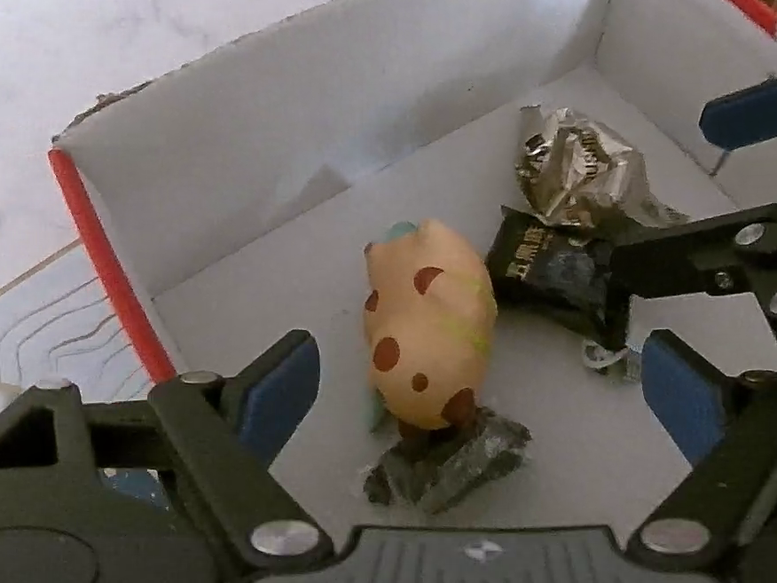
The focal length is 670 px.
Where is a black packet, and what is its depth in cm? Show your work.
Location: (549, 271)
Opposite edges: (549, 318), (579, 234)
Span in the image = sqrt((579 - 549)^2 + (318 - 234)^2) = 89 px
True span: about 3.7 cm
Depth = focal length * true span / span in the image = 670 * 3.7 / 89 = 27.9 cm
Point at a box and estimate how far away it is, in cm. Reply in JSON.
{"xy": [229, 194], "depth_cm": 25.8}
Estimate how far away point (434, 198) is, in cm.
32.2
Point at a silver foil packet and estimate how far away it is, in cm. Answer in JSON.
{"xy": [578, 174], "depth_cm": 28.0}
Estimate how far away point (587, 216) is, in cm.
27.7
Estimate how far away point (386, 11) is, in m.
0.247
